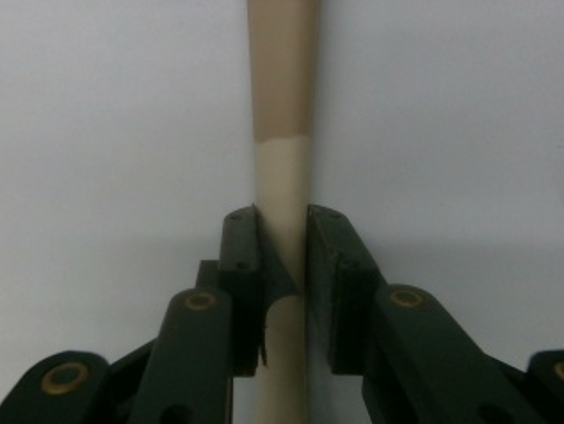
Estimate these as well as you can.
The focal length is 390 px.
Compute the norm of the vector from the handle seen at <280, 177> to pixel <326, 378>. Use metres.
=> 0.054 metres.
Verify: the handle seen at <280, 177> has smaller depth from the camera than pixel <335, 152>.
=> Yes.
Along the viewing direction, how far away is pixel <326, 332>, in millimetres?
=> 80 millimetres.
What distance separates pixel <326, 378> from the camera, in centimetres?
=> 10.2 centimetres.
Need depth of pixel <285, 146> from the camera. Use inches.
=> 3.5 inches.
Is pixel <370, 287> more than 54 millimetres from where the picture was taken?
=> Yes.
